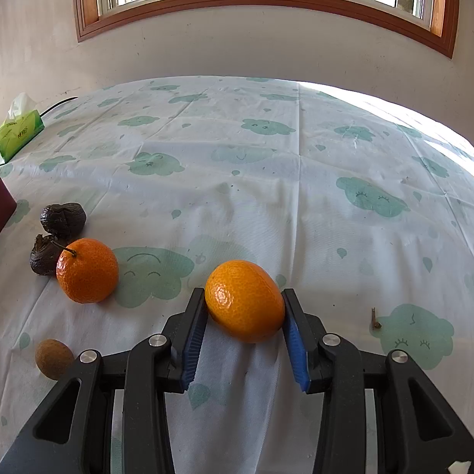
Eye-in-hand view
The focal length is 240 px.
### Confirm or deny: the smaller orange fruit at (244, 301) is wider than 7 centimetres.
no

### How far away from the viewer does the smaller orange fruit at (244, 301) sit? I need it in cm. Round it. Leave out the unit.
10

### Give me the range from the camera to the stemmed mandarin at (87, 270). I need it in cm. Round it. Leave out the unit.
11

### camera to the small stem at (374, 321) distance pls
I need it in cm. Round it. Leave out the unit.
12

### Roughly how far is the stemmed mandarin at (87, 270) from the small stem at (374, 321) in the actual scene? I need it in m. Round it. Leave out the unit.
0.16

